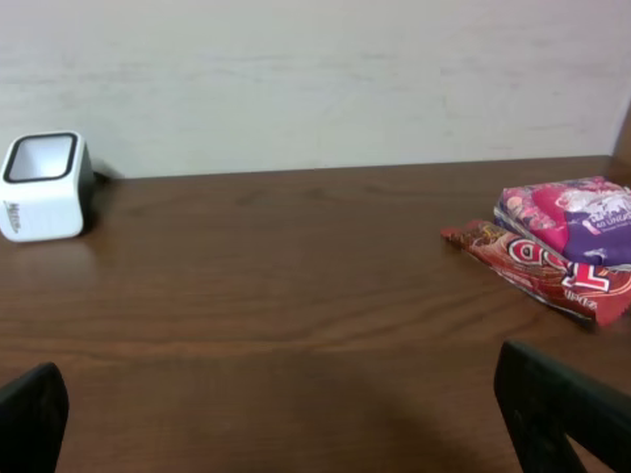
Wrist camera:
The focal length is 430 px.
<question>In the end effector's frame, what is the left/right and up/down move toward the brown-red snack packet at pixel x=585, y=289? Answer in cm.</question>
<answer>23.4 cm right, 9.6 cm down</answer>
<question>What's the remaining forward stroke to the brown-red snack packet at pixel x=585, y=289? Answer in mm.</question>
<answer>198 mm</answer>
